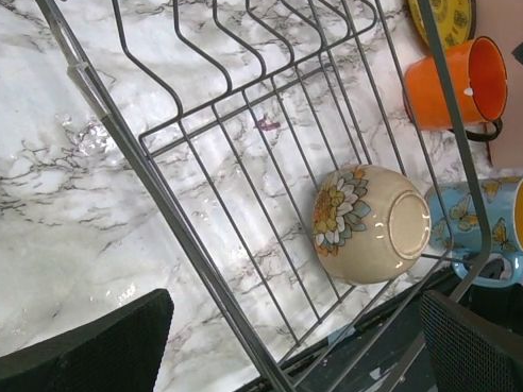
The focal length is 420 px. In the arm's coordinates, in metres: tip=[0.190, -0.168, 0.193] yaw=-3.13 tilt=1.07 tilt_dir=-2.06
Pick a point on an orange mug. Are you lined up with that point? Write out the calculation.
Orange mug: at (476, 66)
Where the gripper would land if lowered straight down: (131, 274)
Gap right in the picture ≈ 0.346 m
Gap up in the picture ≈ 0.220 m
Picture right, in the arm's axes = (cos(yaw), sin(yaw)) = (cos(-3.13), sin(-3.13)) = (-1.000, -0.012)
Picture up, in the arm's axes = (-sin(yaw), cos(yaw)) = (0.012, -1.000)
Move = gap right × picture right + gap up × picture up = 0.346 × (-1.000, -0.012) + 0.220 × (0.012, -1.000) = (-0.343, -0.224) m
New position = tip + move = (0.190, -0.168) + (-0.343, -0.224) = (-0.153, -0.392) m
Distance to move = √((-0.343)² + (-0.224)²) = 0.410 m
Lined up (within 0.02 m)? 0.410 ≥ 0.02, so no
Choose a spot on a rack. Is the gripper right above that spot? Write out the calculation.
Rack: at (306, 38)
Where the gripper would land if lowered straight down: (131, 274)
Gap right in the picture ≈ 0.153 m
Gap up in the picture ≈ 0.211 m
Picture right, in the arm's axes = (cos(yaw), sin(yaw)) = (cos(-3.13), sin(-3.13)) = (-1.000, -0.012)
Picture up, in the arm's axes = (-sin(yaw), cos(yaw)) = (0.012, -1.000)
Move = gap right × picture right + gap up × picture up = 0.153 × (-1.000, -0.012) + 0.211 × (0.012, -1.000) = (-0.150, -0.213) m
New position = tip + move = (0.190, -0.168) + (-0.150, -0.213) = (0.040, -0.381) m
Distance to move = √((-0.150)² + (-0.213)²) = 0.261 m
Lined up (within 0.02 m)? 0.261 ≥ 0.02, so no
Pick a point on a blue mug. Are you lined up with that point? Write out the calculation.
Blue mug: at (515, 229)
Where the gripper would land if lowered straight down: (131, 274)
Gap right in the picture ≈ 0.340 m
Gap up in the picture ≈ 0.036 m
Picture right, in the arm's axes = (cos(yaw), sin(yaw)) = (cos(-3.13), sin(-3.13)) = (-1.000, -0.012)
Picture up, in the arm's axes = (-sin(yaw), cos(yaw)) = (0.012, -1.000)
Move = gap right × picture right + gap up × picture up = 0.340 × (-1.000, -0.012) + 0.036 × (0.012, -1.000) = (-0.340, -0.040) m
New position = tip + move = (0.190, -0.168) + (-0.340, -0.040) = (-0.150, -0.208) m
Distance to move = √((-0.340)² + (-0.040)²) = 0.342 m
Lined up (within 0.02 m)? 0.342 ≥ 0.02, so no
